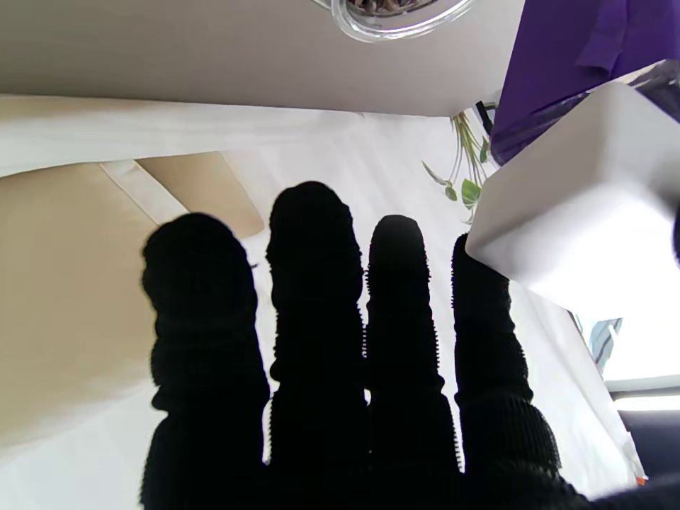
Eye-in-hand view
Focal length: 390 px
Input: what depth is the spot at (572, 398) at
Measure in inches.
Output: 30.6 in
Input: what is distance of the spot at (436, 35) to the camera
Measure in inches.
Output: 20.5 in
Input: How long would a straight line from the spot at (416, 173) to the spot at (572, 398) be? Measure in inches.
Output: 22.8 in
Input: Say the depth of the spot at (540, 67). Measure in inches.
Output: 4.6 in
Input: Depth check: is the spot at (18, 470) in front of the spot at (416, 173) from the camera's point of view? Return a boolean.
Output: true
